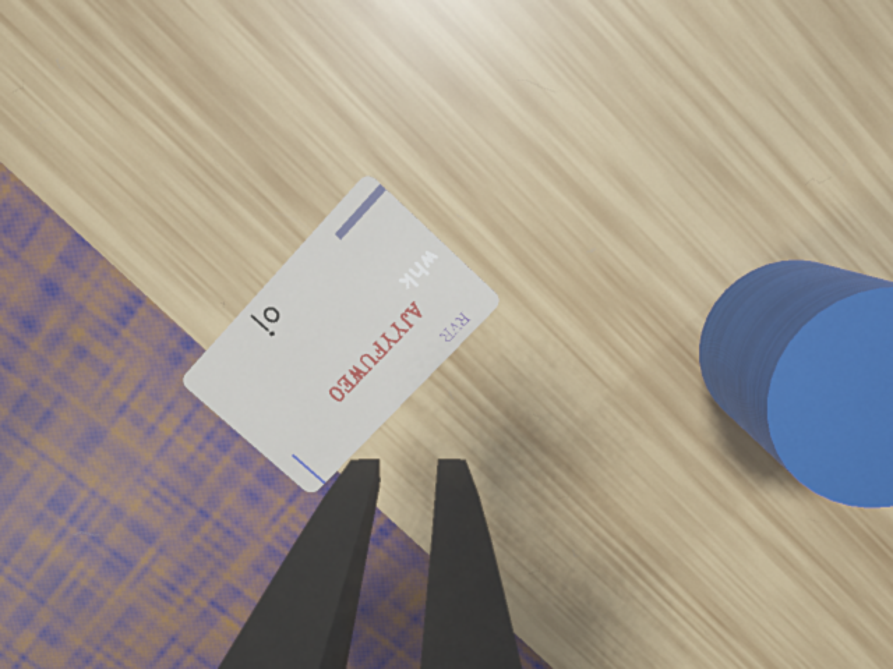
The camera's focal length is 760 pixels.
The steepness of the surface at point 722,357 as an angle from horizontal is 90°.
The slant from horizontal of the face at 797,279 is 90°.
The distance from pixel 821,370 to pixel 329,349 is 0.132 m.
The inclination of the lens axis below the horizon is 78°.
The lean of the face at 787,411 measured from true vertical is 90°.
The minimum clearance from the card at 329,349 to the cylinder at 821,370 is 0.060 m.
